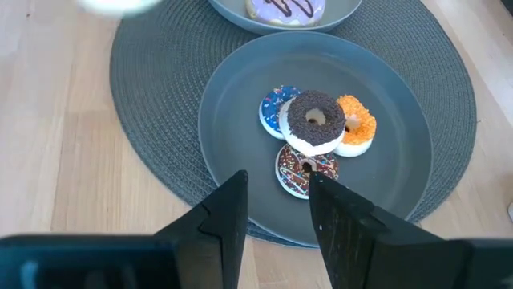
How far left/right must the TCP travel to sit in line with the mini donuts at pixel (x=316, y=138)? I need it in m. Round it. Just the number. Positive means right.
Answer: 0.03
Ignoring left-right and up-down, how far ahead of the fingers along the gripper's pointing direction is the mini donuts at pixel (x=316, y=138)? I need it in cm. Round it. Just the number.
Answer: 8
